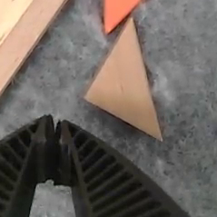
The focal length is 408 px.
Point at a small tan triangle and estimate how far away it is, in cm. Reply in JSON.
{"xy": [127, 84], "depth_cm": 15.2}
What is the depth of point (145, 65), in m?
0.162
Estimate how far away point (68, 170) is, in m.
0.118
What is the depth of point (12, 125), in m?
0.156
